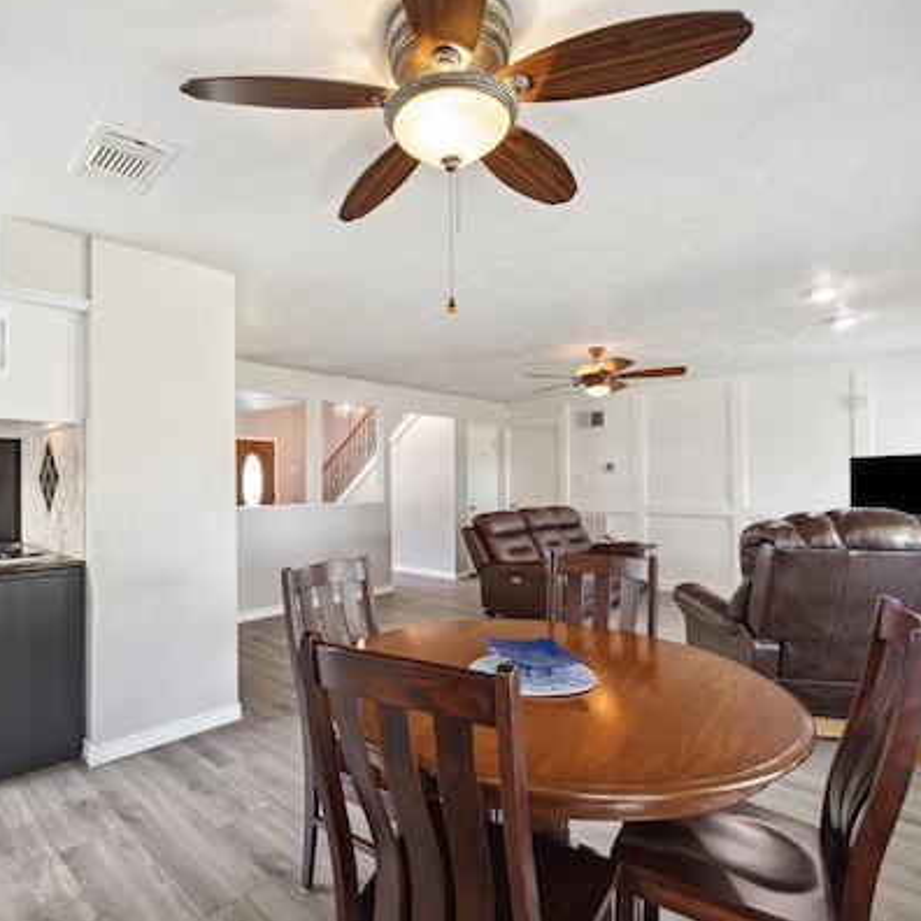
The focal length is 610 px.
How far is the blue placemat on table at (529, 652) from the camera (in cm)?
172.2
